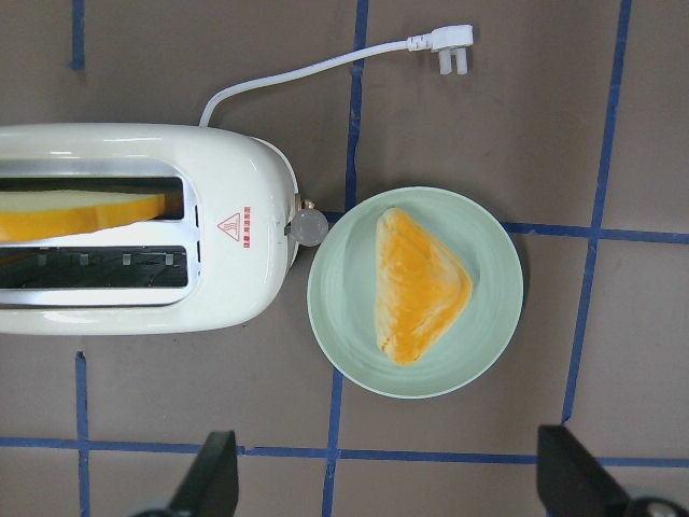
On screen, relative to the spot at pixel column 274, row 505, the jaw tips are higher.
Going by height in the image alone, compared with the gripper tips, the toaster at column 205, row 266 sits higher.
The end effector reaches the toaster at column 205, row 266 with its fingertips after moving 10 cm left, 4 cm up and 15 cm forward.
